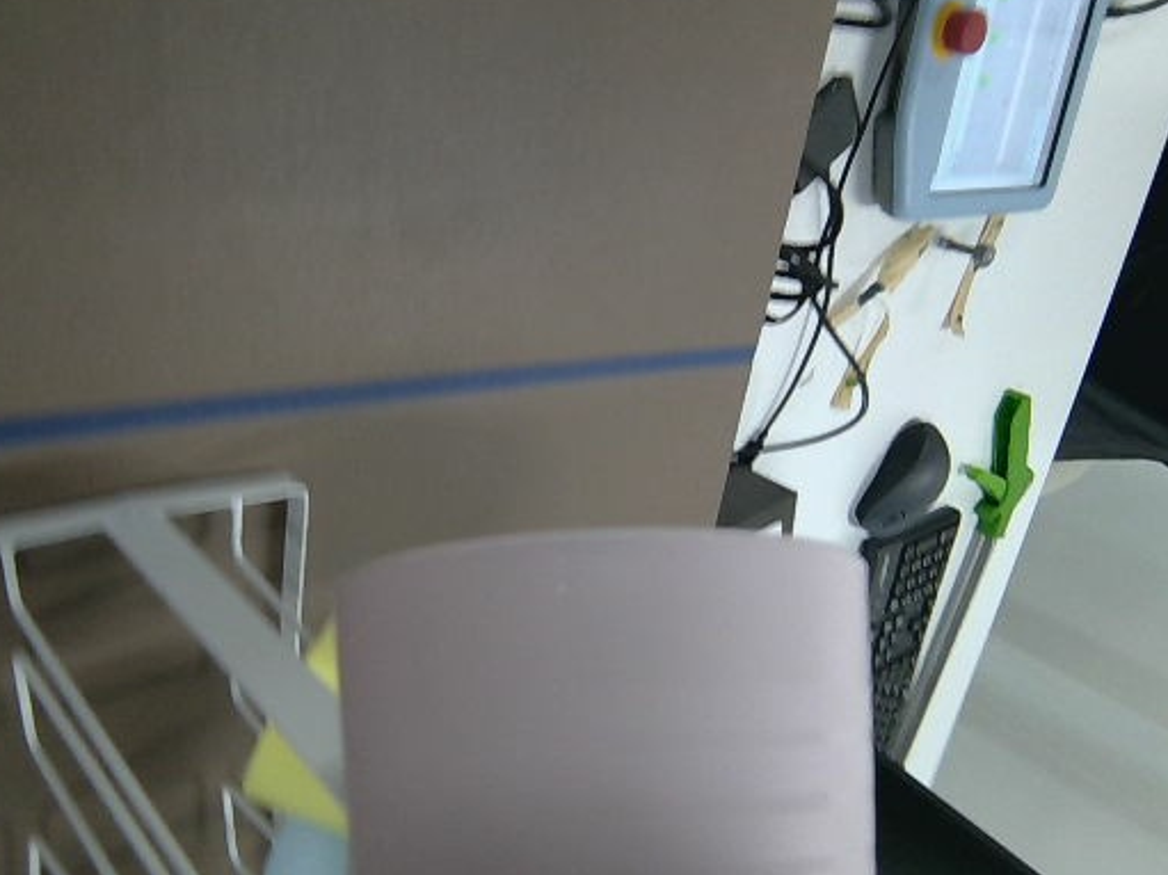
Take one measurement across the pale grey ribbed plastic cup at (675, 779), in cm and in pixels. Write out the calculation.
Actual size ≈ 5.7 cm
Edges: (347, 786), (871, 775)
Apparent size = √((871 - 347)² + (786 - 775)²) = 524 px
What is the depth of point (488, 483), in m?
0.474
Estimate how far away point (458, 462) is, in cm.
45.7
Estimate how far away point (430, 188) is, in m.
0.393
